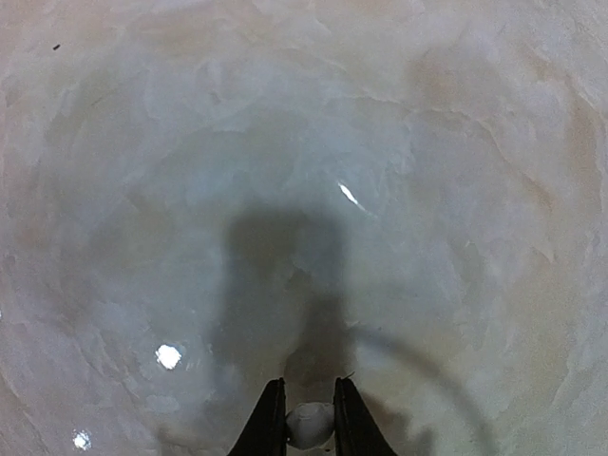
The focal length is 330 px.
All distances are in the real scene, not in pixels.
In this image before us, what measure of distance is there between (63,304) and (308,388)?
100 millimetres

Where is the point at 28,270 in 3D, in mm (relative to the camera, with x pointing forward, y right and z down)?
(102, -117, 18)

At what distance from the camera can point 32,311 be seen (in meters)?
0.101

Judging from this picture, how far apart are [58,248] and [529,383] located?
0.196 metres

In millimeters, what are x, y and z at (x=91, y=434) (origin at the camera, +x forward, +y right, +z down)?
(99, -93, 90)

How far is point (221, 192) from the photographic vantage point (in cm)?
10.2

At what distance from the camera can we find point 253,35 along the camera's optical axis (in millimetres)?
104

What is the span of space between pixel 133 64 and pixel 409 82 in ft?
0.346

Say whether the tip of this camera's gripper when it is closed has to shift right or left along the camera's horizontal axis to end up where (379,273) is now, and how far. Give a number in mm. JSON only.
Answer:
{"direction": "right", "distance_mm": 22}

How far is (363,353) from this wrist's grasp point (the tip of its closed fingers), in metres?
0.022

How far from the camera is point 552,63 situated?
0.104 metres

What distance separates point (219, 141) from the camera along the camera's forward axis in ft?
0.337

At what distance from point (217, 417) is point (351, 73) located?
130 mm

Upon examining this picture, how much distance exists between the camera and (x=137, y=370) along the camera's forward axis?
10.0cm

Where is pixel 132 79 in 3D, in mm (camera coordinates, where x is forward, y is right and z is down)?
(104, -67, -57)

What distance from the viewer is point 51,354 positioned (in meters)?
0.100

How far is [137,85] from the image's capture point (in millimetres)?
104

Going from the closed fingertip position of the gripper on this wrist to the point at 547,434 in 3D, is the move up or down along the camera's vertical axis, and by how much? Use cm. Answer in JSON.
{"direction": "down", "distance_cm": 4.2}

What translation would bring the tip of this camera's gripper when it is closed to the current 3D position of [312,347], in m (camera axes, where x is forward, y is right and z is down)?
(0.007, 0.001, -0.014)

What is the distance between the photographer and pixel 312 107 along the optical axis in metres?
0.103

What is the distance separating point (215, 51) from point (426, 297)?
0.114 meters
